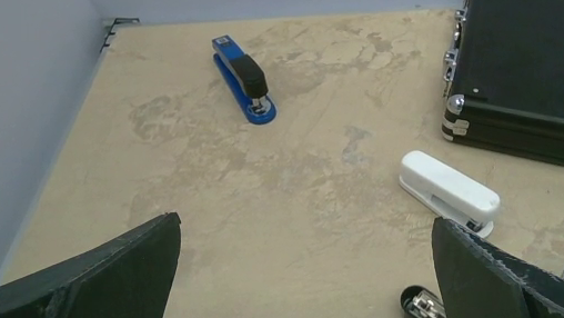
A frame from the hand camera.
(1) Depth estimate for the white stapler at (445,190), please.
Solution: 40.0 cm.
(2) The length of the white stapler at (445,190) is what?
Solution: Maybe 9.7 cm.
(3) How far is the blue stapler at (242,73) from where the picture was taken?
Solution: 49.3 cm.
